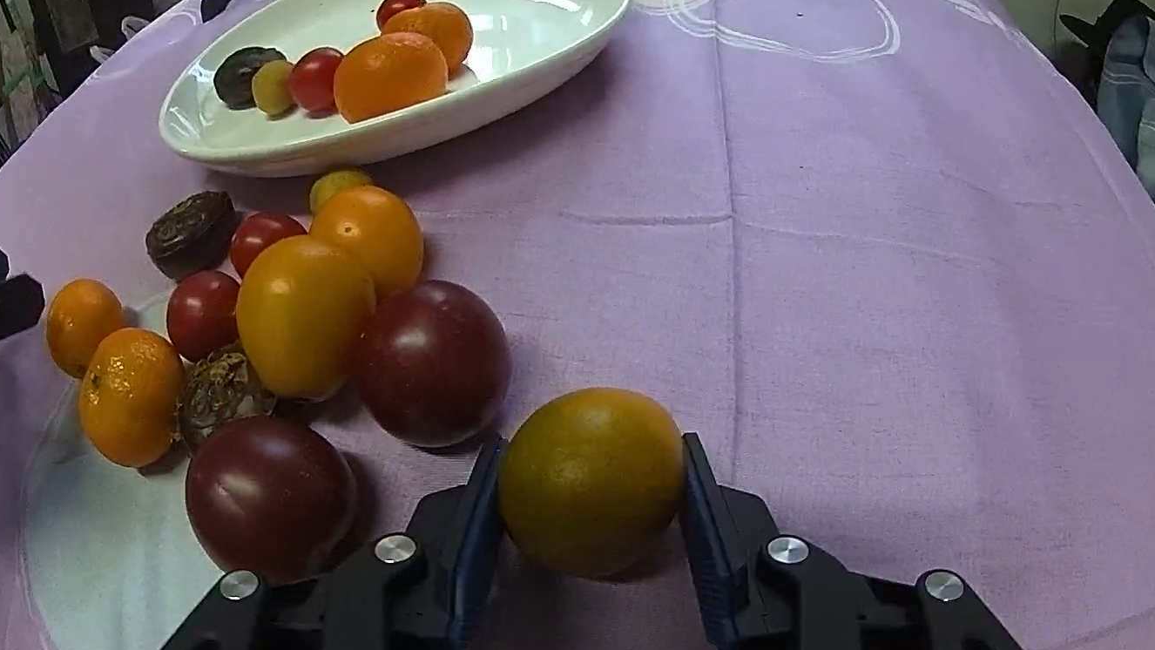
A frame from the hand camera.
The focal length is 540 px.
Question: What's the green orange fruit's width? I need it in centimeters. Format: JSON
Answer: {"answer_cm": 3.5}

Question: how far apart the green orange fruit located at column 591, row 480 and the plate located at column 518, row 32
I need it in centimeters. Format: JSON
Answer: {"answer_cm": 24.8}

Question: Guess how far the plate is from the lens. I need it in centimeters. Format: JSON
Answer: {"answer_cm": 25.8}

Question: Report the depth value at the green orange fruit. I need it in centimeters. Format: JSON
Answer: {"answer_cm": 9.2}

